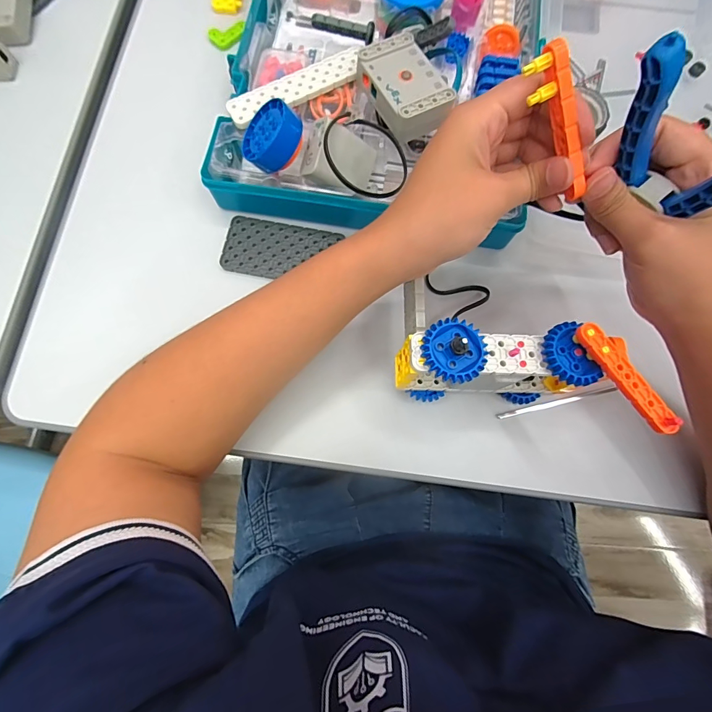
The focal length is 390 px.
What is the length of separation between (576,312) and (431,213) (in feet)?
0.643

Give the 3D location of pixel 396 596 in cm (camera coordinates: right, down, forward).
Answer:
(3.0, 17.8, 28.6)

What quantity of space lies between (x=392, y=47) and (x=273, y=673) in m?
0.400

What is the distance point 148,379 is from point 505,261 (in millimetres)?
294

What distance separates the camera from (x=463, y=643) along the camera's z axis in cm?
24.2

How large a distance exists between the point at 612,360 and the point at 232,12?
468 millimetres

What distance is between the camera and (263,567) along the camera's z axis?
425 mm

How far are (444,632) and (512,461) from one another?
127mm

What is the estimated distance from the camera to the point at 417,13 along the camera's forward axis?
0.330 m

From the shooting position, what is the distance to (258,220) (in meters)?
0.337

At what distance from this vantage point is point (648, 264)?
0.211 m

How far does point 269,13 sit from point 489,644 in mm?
537

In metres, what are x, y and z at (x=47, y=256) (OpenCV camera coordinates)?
(-0.263, -0.085, 0.330)

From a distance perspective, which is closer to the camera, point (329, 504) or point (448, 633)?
point (448, 633)

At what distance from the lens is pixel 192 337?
23.2 cm

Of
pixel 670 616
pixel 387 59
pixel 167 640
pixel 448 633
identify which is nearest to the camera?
pixel 167 640

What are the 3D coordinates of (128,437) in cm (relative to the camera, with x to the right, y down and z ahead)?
(-13.1, 4.7, 22.1)

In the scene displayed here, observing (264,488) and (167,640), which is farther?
(264,488)

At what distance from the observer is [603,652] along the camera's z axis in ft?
0.753

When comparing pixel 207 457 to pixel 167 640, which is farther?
pixel 207 457

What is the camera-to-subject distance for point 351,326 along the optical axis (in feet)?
1.056

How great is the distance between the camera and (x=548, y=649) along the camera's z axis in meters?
0.236

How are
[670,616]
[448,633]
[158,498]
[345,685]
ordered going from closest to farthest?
1. [345,685]
2. [158,498]
3. [448,633]
4. [670,616]
